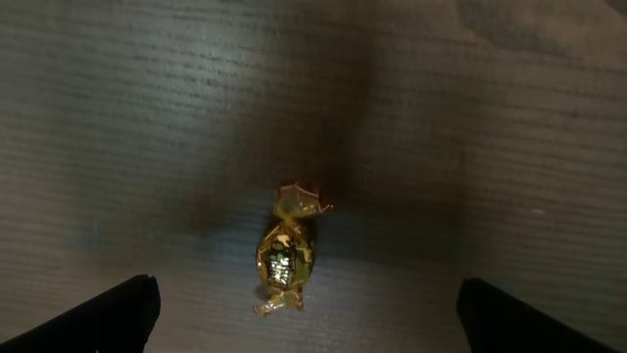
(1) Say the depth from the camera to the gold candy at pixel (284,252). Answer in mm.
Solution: 109 millimeters
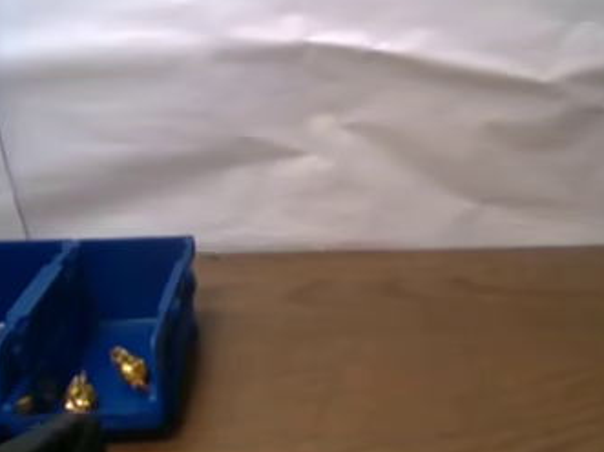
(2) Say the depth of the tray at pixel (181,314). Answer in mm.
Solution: 463 millimeters
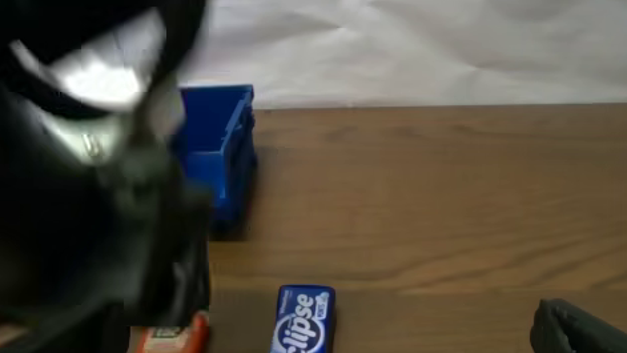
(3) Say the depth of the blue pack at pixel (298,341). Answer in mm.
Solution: 267 millimeters
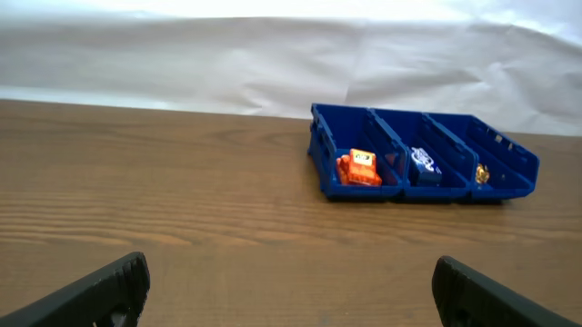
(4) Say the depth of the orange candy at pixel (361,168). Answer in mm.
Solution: 395 millimeters
